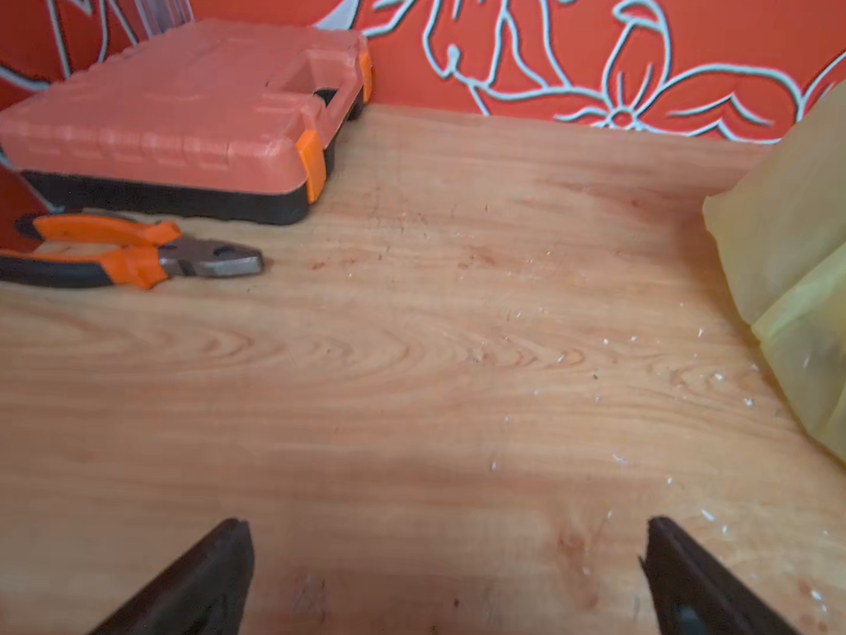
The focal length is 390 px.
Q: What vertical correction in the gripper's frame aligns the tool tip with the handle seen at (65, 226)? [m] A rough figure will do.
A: up: 0.02
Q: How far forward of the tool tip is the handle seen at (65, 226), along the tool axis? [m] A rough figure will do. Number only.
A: 0.18
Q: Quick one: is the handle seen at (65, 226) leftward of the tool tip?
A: yes
